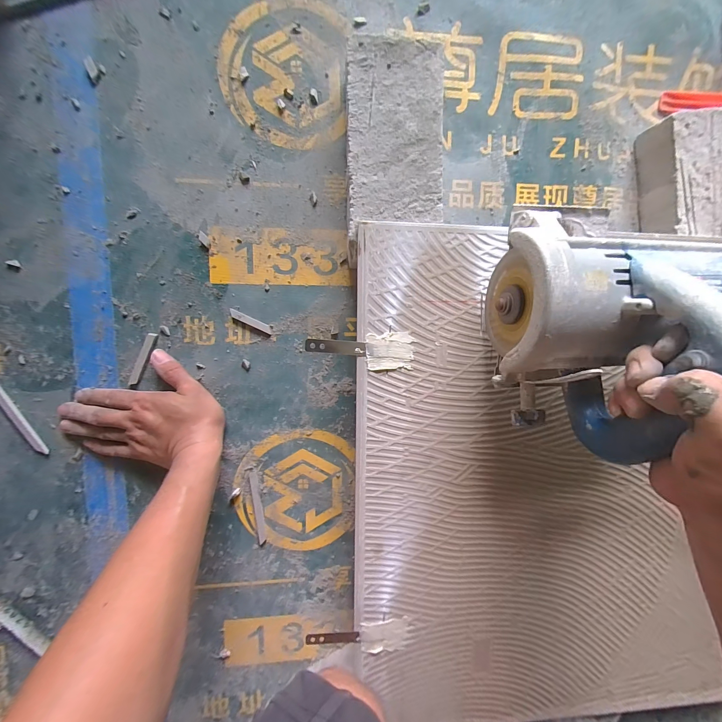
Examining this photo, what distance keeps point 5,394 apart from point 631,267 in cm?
60.9

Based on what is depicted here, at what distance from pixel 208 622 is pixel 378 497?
0.932 feet

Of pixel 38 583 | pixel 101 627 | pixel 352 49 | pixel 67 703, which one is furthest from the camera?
pixel 38 583

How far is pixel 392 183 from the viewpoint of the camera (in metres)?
0.322

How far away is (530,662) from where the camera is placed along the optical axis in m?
0.372

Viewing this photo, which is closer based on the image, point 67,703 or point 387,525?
point 67,703

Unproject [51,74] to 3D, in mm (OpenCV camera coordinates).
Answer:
(-330, -304, 324)

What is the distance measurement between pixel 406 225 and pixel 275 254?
6.11 inches

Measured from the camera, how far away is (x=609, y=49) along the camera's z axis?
37.5cm

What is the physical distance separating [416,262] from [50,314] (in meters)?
0.414

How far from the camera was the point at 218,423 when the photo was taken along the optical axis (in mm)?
348

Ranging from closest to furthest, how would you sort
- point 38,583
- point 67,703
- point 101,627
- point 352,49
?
1. point 67,703
2. point 101,627
3. point 352,49
4. point 38,583

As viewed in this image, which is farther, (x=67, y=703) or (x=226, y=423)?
(x=226, y=423)

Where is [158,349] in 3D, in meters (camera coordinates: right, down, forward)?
(-0.233, -0.013, 0.351)

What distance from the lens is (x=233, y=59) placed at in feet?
1.106

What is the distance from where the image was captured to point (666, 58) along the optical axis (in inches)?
14.85

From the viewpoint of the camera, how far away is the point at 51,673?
164mm

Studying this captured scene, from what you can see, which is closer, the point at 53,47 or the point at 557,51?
the point at 53,47

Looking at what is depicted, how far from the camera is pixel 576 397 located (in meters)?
0.272

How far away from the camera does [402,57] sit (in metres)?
0.309

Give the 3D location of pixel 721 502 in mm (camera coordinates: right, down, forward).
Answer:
(196, 77, 165)

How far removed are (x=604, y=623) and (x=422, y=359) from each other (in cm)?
40.7
